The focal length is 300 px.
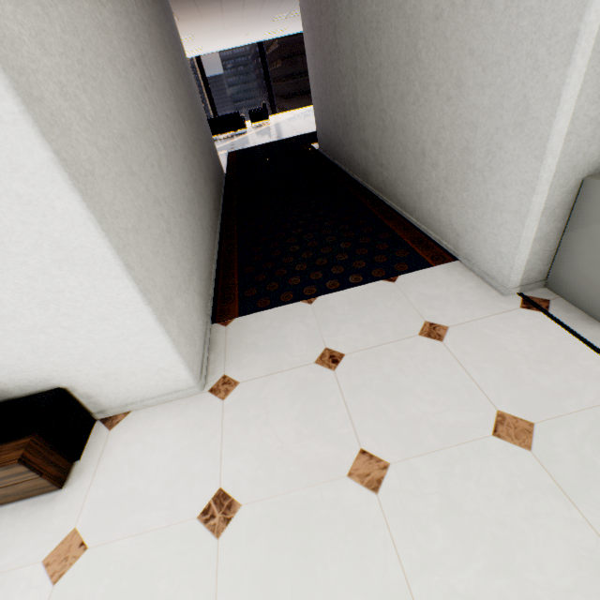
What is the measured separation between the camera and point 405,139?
3090 millimetres

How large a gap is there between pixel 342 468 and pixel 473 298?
5.24 feet

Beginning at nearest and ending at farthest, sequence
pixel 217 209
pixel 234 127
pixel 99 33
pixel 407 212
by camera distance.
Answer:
pixel 99 33 → pixel 407 212 → pixel 217 209 → pixel 234 127

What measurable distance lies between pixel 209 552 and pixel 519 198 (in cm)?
257

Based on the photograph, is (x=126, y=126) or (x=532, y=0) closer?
(x=532, y=0)

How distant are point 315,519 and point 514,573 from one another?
0.76 metres

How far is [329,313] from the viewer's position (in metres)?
2.45

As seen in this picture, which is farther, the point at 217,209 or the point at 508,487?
the point at 217,209

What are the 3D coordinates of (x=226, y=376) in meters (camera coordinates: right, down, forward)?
(-0.52, 0.54, 2.12)

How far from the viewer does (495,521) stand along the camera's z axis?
4.04 ft

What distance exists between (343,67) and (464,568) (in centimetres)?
534

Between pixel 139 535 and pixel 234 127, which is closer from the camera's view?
pixel 139 535

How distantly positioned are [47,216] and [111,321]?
588mm

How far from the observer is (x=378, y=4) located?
9.65ft

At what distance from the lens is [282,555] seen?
4.17ft

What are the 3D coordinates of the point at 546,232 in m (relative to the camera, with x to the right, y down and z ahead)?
(1.61, -0.44, 1.97)

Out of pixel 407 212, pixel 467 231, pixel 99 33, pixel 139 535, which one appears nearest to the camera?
pixel 139 535

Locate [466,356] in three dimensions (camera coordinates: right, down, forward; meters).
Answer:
(1.04, 0.36, 1.88)

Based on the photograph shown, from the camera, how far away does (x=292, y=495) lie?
1447mm

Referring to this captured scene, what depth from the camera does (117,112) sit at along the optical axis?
73.0 inches

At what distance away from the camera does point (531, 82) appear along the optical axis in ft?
5.35

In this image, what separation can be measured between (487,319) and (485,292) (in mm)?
303

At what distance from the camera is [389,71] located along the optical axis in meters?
3.06
